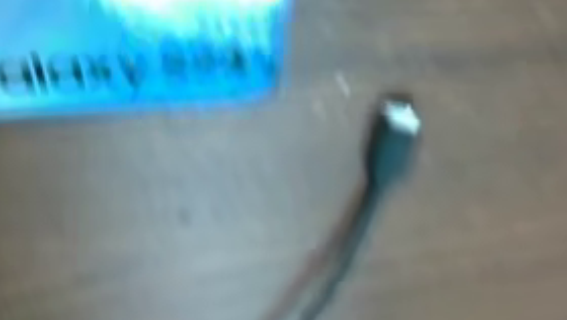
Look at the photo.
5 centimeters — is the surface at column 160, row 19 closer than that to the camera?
No

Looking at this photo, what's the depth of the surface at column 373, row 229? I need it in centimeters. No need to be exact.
23 centimeters

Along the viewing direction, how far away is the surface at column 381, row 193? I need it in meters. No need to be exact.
0.21 meters

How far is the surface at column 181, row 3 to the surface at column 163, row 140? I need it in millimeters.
55 millimeters

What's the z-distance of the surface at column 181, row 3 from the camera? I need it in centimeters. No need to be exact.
13 centimeters

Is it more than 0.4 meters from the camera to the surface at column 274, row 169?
No

